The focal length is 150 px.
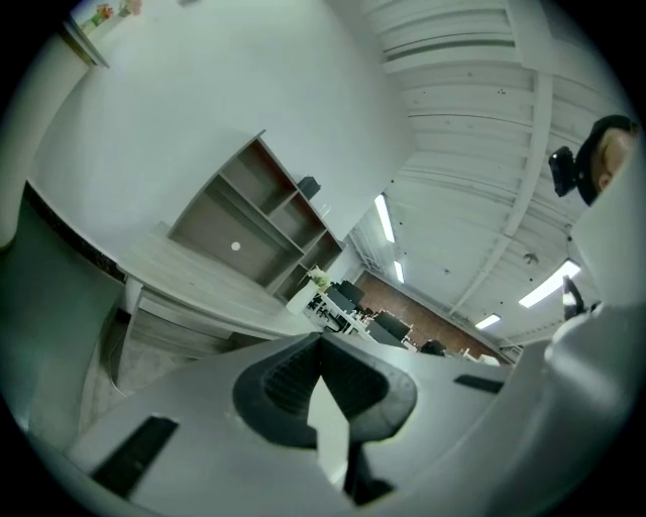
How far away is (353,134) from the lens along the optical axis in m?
0.889

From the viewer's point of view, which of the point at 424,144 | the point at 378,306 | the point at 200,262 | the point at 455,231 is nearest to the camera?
the point at 200,262

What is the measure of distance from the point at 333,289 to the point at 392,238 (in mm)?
1551

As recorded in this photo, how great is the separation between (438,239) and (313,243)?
2.582 metres

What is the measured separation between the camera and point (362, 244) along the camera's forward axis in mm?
4495

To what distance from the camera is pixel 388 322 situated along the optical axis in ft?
8.089

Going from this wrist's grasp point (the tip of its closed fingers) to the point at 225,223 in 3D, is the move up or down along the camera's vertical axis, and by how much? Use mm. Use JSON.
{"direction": "up", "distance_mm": 242}

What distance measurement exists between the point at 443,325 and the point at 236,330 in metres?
5.555

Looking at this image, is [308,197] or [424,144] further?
[424,144]

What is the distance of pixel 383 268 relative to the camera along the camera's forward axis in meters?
4.700

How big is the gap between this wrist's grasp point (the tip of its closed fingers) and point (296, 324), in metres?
0.762

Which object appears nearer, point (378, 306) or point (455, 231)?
point (455, 231)

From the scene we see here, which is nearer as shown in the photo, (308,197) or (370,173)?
(308,197)

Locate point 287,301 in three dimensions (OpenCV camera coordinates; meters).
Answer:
(-0.247, 0.293, 1.054)

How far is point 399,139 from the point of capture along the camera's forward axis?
46.25 inches

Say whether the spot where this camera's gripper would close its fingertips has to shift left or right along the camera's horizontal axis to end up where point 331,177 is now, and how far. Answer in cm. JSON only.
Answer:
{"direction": "right", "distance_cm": 5.8}

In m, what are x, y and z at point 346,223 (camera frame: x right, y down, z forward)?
(0.203, -0.299, 1.208)

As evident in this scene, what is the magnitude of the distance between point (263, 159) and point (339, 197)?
58.5cm

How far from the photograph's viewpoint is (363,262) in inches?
195.91

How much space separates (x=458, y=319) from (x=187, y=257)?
19.438 feet

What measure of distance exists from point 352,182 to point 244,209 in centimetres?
79.4

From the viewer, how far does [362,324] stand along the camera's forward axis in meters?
2.638

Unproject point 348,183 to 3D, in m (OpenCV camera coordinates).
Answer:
(0.199, -0.571, 1.047)

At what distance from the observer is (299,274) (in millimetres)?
1117

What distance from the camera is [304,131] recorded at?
2.325 ft

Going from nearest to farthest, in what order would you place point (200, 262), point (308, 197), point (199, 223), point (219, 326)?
point (219, 326) → point (200, 262) → point (199, 223) → point (308, 197)

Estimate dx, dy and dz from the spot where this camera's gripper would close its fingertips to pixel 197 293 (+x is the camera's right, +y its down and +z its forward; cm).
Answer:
(-38.6, 4.7, 27.4)
